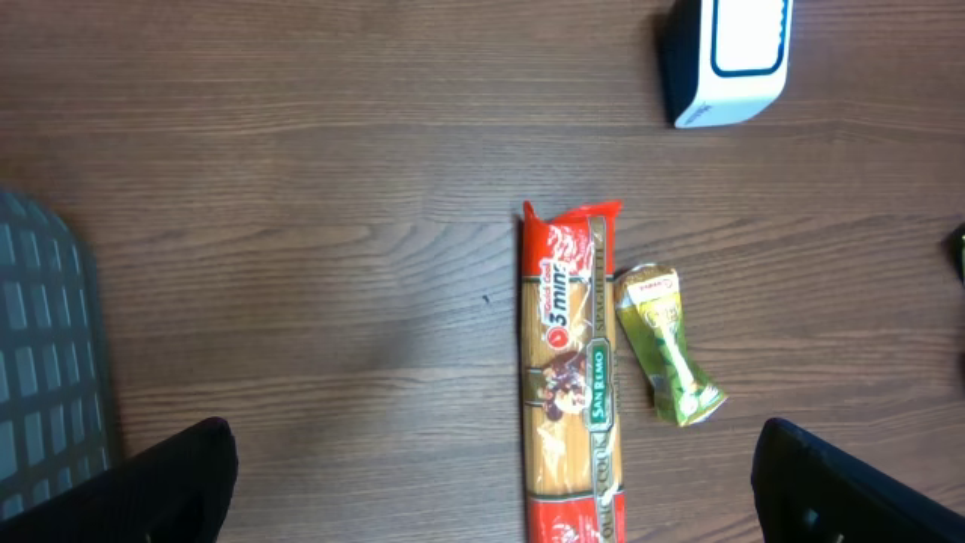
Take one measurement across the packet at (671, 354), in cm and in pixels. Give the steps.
Actual size ≈ 13.8 cm
Opposite edges: (636, 267), (698, 420)
Size in the image = √((698 - 636)² + (420 - 267)²) = 165 px
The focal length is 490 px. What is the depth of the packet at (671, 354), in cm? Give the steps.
Distance = focal length · actual size / size in the image = 490 · 13.8 / 165 = 41.0 cm
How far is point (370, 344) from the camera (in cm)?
41.5
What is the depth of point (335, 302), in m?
0.412
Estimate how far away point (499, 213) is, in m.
0.443
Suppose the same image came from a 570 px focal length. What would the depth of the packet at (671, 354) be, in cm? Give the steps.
Distance = focal length · actual size / size in the image = 570 · 13.8 / 165 = 47.7 cm
